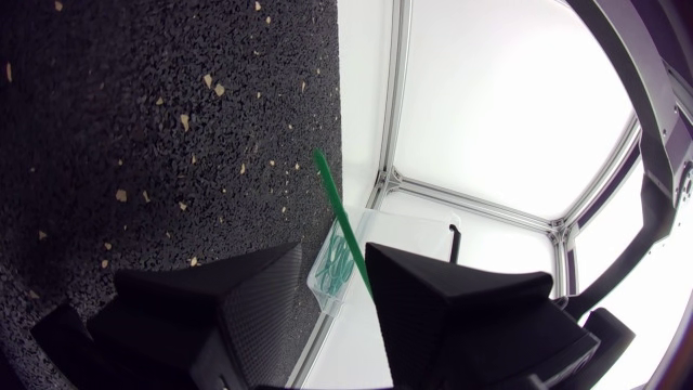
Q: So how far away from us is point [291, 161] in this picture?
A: The z-distance from the camera to point [291, 161] is 7.4 inches.
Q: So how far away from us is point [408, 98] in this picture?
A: The z-distance from the camera to point [408, 98] is 24.3 inches.
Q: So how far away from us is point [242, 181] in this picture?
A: The z-distance from the camera to point [242, 181] is 5.3 inches.
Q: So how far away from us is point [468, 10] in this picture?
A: The z-distance from the camera to point [468, 10] is 15.2 inches.
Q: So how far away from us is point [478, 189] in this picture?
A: The z-distance from the camera to point [478, 189] is 28.9 inches.
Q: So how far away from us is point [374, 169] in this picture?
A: The z-distance from the camera to point [374, 169] is 28.0 inches.
